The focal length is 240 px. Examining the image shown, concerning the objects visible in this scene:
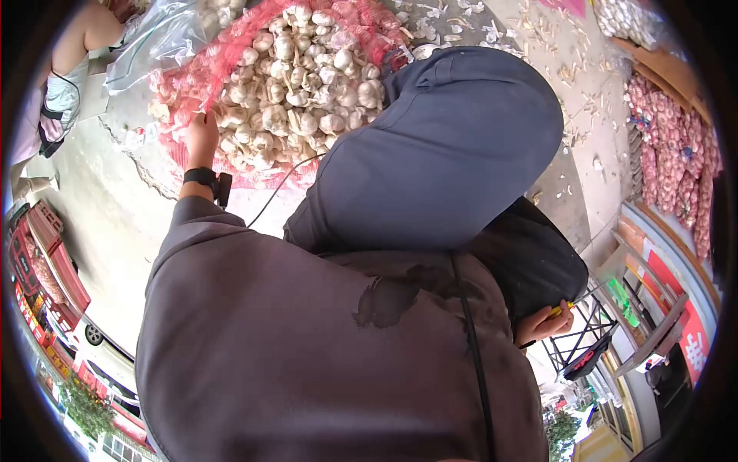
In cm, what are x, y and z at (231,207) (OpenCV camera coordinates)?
(-45.6, -7.5, 68.9)

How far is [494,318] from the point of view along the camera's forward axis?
0.231 meters

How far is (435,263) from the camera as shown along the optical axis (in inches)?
9.90

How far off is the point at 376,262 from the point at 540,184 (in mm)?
867

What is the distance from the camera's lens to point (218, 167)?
0.477 metres

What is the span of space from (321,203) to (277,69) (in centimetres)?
37.3

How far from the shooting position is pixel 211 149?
32.4cm

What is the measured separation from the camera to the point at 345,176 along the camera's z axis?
0.258 meters

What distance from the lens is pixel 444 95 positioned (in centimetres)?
19.3

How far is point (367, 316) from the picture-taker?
0.473 feet

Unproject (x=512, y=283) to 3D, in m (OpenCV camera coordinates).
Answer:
(0.259, 0.097, 0.362)

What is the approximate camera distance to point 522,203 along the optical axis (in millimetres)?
549

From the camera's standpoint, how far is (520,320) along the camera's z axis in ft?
1.154

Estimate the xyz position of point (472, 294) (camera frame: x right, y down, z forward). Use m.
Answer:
(0.113, 0.070, 0.233)
